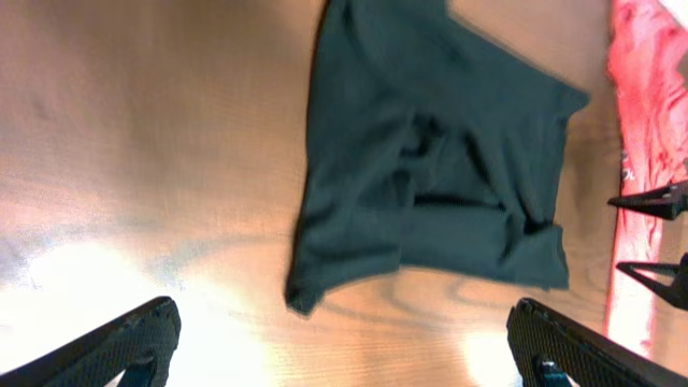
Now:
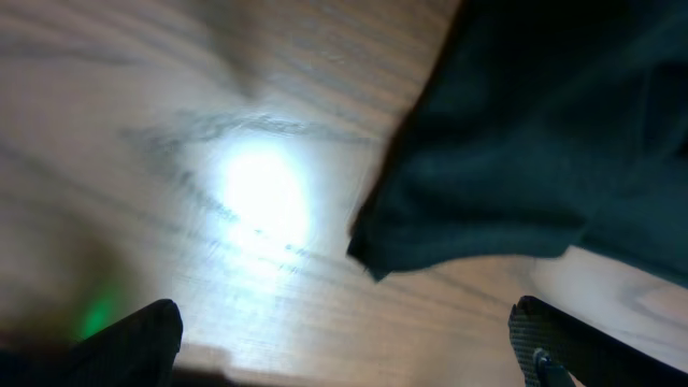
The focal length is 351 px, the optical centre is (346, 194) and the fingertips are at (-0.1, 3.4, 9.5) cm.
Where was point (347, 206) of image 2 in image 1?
[279, 278]
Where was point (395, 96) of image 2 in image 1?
[289, 209]
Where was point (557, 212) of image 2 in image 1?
[385, 247]
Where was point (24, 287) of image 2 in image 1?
out of view
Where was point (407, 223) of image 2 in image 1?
[314, 266]
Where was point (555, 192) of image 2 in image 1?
[378, 236]
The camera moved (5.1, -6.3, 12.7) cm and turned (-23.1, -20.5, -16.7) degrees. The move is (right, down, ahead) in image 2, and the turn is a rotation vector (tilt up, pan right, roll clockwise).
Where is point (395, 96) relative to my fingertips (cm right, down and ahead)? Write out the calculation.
In image 1: (289, 209)
Lens distortion: small
Without the rotation = (289, 209) rotated by (23.1, 20.5, 16.7) degrees = (437, 62)
Shift in x = 437 - 395 = 42 px
Pixels from centre = 437 - 346 = 91 px
Depth = (focal length * move right - pixels from centre * move ahead) / shift = (351 * 5.1 - 91 * 12.7) / 42 = (1790.1 - 1155.7) / 42 = 634.4 / 42 = 15.1 cm
Right of the camera = (x - centre x) * depth / focal length = (395 - 346) * 15.1 / 351 = 2.1 cm
Down from the camera = (y - centre y) * depth / focal length = (96 - 194) * 15.1 / 351 = -4.2 cm
From the fingertips = (right, down, depth) - fingertips = (2.1, -4.2, 15.1) - (-0.1, 3.4, 9.5) = (2.2, -7.6, 5.6) cm
Between the fingers? no
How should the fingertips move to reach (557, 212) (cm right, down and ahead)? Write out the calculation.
In image 1: (385, 247)
Lens distortion: small
Without the rotation = (385, 247) rotated by (23.1, 20.5, 16.7) degrees = (527, 132)
Shift in y = 132 - 212 = -80 px
Pixels from centre = 132 - 194 = -62 px
Depth = (focal length * move down - pixels from centre * move ahead) / shift = (351 * (-6.3) - (-62) * 12.7) / (-80) = (-2211.3 - (-787.4)) / (-80) = -1423.9 / (-80) = 17.8 cm
Right of the camera = (x - centre x) * depth / focal length = (557 - 346) * 17.8 / 351 = 10.7 cm
Down from the camera = (y - centre y) * depth / focal length = (212 - 194) * 17.8 / 351 = 0.9 cm
From the fingertips = (right, down, depth) - fingertips = (10.7, 0.9, 17.8) - (-0.1, 3.4, 9.5) = (10.8, -2.5, 8.3) cm
Between the fingers? no
